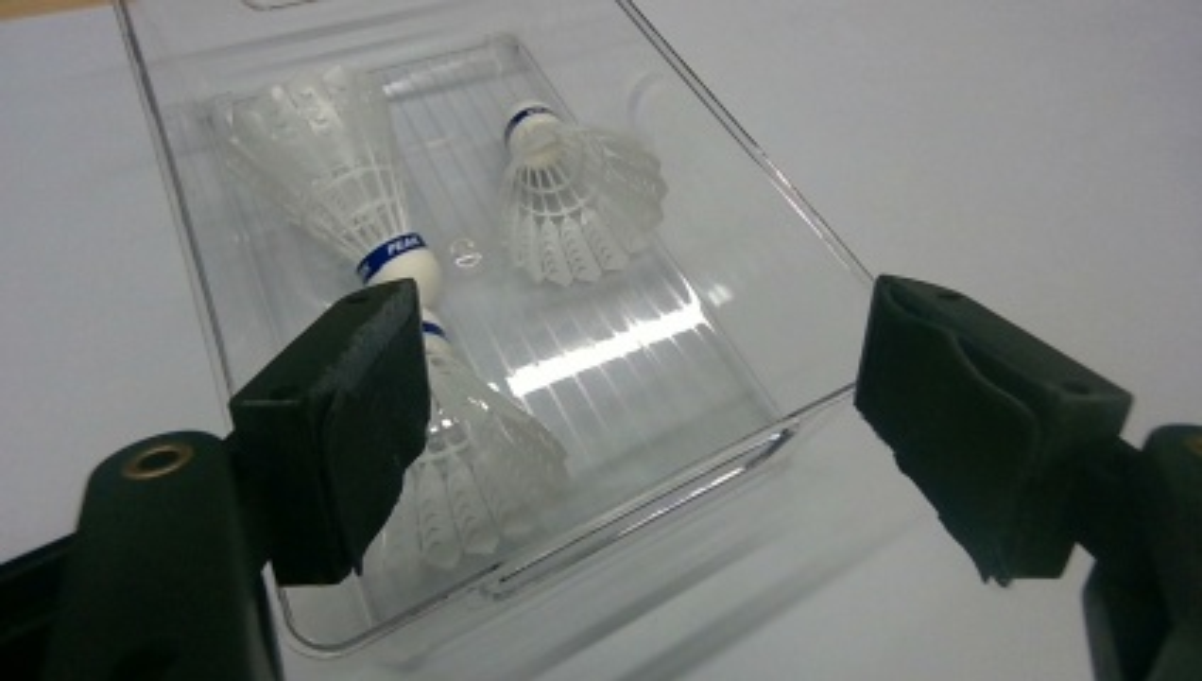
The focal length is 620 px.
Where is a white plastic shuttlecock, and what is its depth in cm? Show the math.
Location: (585, 188)
Endpoints: (580, 280), (586, 130)
Span in pixels = sqrt((586 - 580)^2 + (280 - 130)^2) = 150 px
Real span ≈ 5.8 cm
Distance = focal length * real span / span in pixels = 620 * 5.8 / 150 = 24.0 cm
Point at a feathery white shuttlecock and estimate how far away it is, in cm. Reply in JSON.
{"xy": [310, 143], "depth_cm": 19.8}
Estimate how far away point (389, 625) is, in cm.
17.7
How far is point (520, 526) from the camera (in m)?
0.20
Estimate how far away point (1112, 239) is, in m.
0.30
